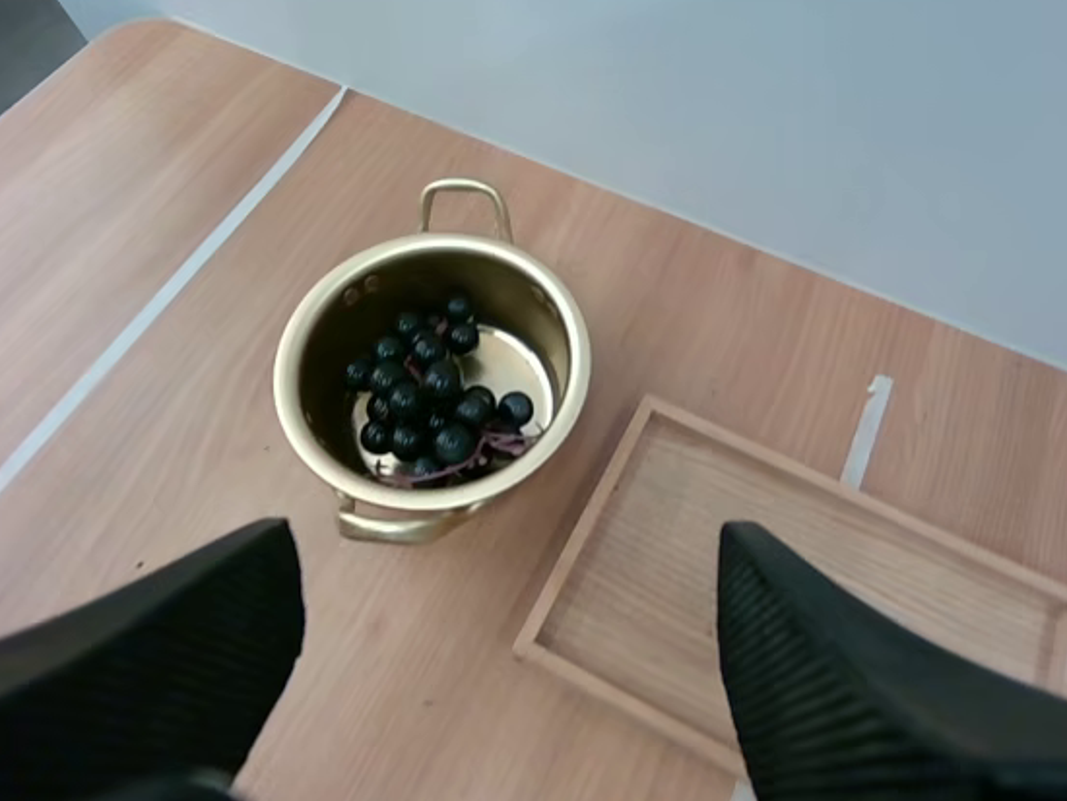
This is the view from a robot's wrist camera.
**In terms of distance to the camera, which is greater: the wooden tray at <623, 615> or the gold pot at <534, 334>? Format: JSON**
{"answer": "gold pot"}

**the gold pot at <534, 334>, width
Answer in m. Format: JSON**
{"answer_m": 0.162}

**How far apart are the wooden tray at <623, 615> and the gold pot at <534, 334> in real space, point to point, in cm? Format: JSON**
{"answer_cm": 17.2}

